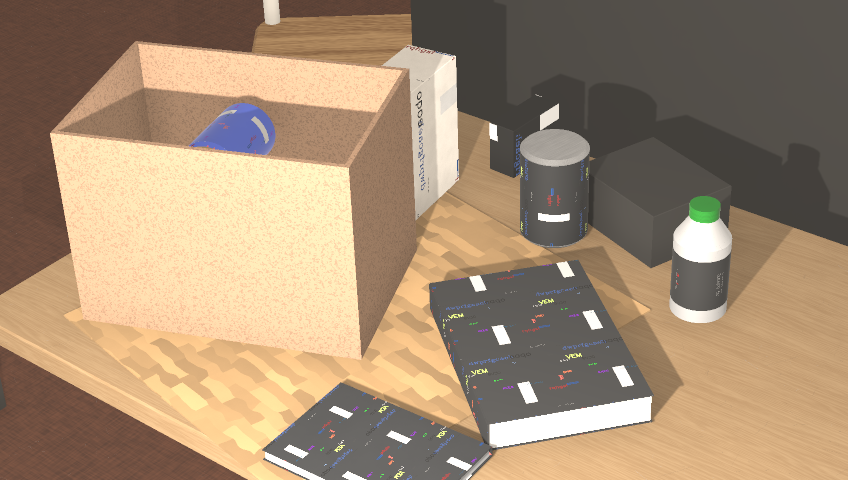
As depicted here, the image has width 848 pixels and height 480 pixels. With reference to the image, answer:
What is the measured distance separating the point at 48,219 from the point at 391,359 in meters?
1.89

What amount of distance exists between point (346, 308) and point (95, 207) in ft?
0.87

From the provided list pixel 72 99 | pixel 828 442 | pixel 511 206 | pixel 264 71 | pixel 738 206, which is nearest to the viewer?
pixel 828 442

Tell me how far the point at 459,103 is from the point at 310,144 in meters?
0.50

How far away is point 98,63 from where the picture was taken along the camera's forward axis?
3.94 m

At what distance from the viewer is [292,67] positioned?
1704 millimetres

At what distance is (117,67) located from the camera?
1699 millimetres

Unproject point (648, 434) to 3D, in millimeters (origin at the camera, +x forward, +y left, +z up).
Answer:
(1528, -207, -179)

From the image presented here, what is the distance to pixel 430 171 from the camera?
72.56 inches

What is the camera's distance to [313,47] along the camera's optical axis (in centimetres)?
295.0

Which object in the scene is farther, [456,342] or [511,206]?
[511,206]

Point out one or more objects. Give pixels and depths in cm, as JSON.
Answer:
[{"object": "book", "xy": [538, 355], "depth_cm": 157.8}, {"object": "can", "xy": [554, 188], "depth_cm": 174.2}]

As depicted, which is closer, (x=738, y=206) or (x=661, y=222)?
(x=661, y=222)

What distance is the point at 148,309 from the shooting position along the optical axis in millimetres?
1674

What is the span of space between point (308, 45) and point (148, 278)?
136.3 centimetres

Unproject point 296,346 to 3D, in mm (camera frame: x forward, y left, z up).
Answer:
(1647, 127, -106)

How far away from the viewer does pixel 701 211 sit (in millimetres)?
1614

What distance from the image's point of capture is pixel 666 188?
176.3 cm
